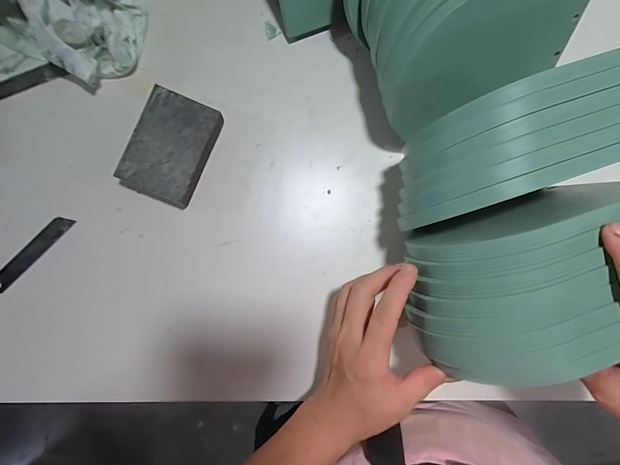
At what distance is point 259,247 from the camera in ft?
1.143

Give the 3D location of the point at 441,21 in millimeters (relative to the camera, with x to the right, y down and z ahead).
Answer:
(98, -158, 246)

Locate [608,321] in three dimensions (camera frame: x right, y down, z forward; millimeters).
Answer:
(198, 59, 218)

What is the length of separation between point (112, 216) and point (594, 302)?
0.405 m

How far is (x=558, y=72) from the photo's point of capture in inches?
9.11

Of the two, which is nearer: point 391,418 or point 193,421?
point 391,418

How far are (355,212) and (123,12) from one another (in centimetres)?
30.8

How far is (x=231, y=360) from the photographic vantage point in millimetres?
333

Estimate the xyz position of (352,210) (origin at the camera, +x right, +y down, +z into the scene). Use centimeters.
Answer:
(4.5, -2.4, 35.4)

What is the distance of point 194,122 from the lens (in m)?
0.320

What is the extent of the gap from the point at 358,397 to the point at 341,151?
241mm

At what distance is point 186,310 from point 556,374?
30.9 centimetres

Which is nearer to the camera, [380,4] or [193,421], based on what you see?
[380,4]

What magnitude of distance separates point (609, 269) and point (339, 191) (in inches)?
8.92

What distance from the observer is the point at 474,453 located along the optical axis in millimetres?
280

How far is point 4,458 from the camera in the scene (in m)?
1.224

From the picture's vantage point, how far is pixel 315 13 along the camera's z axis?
1.146ft

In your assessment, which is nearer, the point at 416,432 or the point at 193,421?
the point at 416,432

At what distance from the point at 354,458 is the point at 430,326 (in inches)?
5.65

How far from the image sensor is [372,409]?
0.257m

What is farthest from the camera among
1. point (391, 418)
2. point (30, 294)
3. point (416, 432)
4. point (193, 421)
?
point (193, 421)

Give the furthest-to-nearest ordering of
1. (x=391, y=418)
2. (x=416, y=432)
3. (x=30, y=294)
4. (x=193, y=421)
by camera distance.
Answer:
1. (x=193, y=421)
2. (x=30, y=294)
3. (x=416, y=432)
4. (x=391, y=418)

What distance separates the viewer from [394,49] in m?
0.272
